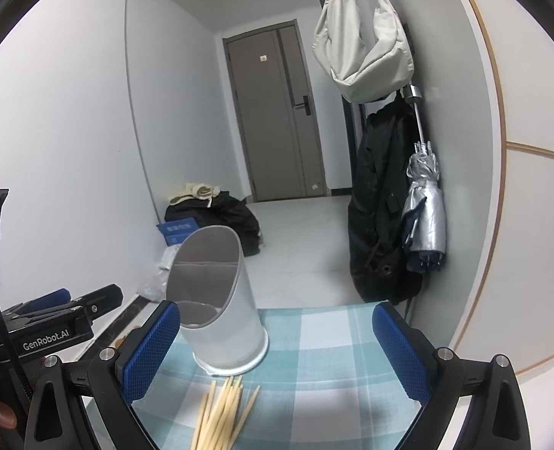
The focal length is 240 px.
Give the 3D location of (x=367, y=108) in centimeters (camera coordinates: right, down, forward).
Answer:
(40.7, -53.1, 91.1)

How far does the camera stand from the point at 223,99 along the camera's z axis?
2.238m

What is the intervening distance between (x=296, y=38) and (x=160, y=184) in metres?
2.003

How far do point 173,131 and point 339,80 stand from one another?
58.57 inches

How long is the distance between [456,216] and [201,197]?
1304mm

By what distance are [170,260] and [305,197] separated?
1708 millimetres

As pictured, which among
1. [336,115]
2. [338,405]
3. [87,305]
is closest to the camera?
[87,305]

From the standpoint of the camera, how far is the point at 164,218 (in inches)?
54.48

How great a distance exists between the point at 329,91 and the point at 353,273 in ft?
7.062

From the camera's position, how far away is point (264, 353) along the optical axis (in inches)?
11.36

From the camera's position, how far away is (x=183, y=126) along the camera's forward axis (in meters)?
1.612

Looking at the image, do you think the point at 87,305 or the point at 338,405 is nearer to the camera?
the point at 87,305

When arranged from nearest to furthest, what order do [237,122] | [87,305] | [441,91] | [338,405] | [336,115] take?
[87,305]
[338,405]
[441,91]
[336,115]
[237,122]

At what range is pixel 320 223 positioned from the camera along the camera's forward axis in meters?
1.822

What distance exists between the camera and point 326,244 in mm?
1484

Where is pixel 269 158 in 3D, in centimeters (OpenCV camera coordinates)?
(-8.1, -73.0, 250.9)

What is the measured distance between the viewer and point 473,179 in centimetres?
23.0

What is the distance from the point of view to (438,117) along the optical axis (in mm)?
296

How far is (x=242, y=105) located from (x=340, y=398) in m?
2.648

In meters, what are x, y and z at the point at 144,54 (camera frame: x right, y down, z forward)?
(-0.903, -1.184, 1.093)

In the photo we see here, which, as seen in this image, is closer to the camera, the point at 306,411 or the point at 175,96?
the point at 306,411

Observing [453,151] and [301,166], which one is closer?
[453,151]

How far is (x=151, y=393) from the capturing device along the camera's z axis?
0.233m
